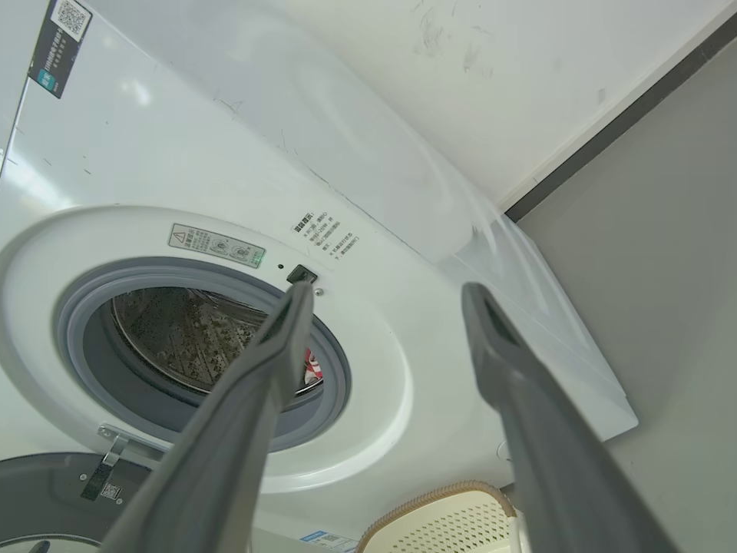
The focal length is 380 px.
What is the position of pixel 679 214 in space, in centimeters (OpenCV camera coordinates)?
(52.3, -10.4, 59.9)

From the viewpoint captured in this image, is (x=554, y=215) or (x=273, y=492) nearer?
(x=273, y=492)

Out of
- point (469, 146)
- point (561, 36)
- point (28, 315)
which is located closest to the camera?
point (28, 315)

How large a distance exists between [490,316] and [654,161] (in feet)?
2.754

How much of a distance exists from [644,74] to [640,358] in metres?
0.597

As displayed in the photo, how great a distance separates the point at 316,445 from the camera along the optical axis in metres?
0.539

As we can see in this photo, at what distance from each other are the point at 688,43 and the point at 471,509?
0.940 m

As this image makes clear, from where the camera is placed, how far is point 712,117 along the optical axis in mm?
640

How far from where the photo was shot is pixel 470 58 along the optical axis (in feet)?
2.443

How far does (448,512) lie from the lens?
20.68 inches

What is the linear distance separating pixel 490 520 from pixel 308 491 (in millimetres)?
272

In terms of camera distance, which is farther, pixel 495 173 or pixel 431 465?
pixel 495 173

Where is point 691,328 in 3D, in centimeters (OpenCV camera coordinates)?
(45.2, 7.3, 49.7)

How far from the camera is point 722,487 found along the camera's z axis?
383 millimetres

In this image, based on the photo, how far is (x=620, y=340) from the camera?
57.5 centimetres

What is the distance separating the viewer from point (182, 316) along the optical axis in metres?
0.743

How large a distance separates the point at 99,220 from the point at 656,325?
2.332 feet

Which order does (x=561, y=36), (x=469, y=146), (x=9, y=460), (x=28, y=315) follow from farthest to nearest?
(x=469, y=146)
(x=561, y=36)
(x=9, y=460)
(x=28, y=315)

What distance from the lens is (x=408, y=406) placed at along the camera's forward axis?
1.471 ft

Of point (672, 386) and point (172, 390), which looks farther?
point (172, 390)

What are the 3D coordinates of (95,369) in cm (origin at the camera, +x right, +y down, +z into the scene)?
(-34.2, 11.6, 47.1)

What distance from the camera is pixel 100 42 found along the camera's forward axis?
0.762 ft

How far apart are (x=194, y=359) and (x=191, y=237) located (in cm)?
42.2
